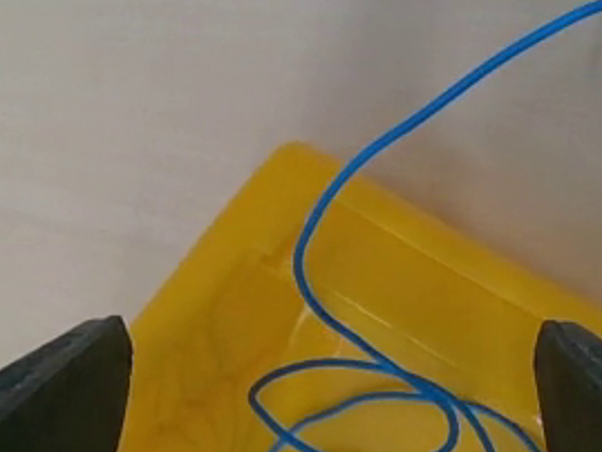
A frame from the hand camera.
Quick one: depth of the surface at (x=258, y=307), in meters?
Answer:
0.194 m from the camera.
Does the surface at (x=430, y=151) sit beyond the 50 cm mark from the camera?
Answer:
no
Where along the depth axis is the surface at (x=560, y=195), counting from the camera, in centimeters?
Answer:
Around 19.2 cm.
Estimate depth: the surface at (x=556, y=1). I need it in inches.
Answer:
It's roughly 7.1 in from the lens.
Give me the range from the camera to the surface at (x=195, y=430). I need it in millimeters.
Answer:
Looks like 197 mm.
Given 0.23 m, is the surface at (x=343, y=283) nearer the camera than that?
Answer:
yes
